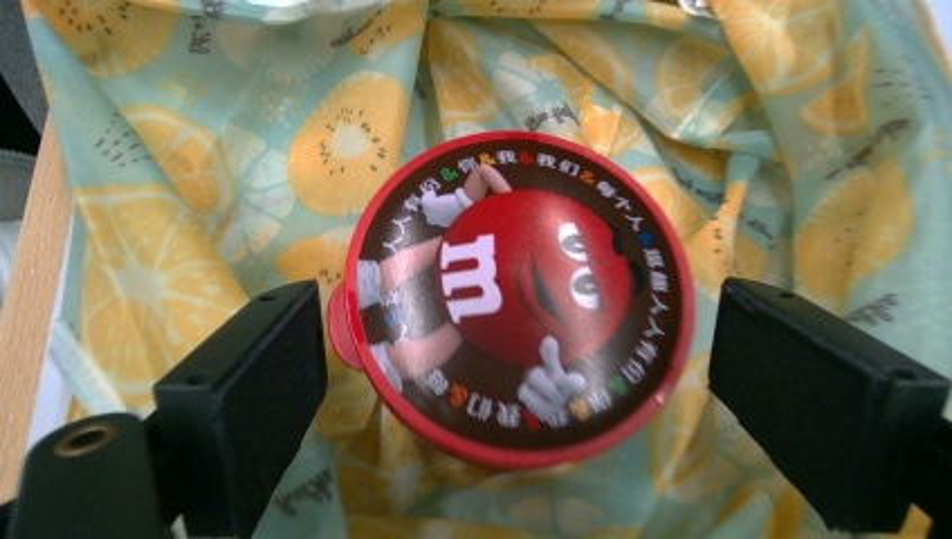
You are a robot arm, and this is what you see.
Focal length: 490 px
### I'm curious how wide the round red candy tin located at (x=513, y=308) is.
It measures about 7.4 cm.

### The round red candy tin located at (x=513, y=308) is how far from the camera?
The depth is 11.2 cm.

